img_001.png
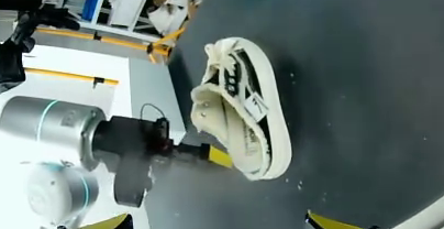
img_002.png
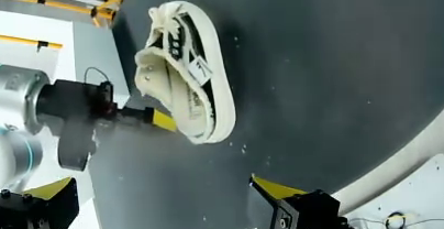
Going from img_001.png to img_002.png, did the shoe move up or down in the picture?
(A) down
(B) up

B

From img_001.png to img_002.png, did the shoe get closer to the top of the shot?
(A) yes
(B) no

A

